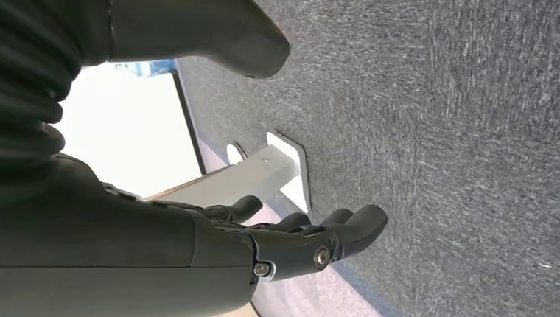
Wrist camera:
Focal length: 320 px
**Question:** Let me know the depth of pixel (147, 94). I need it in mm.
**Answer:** 3357

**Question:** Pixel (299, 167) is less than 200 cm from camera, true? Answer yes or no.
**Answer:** Yes.

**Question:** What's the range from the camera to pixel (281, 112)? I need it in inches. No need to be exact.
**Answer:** 58

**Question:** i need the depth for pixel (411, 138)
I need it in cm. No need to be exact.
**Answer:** 80

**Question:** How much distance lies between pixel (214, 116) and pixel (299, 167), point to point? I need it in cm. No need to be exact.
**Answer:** 145

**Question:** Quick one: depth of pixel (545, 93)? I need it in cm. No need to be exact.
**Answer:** 50

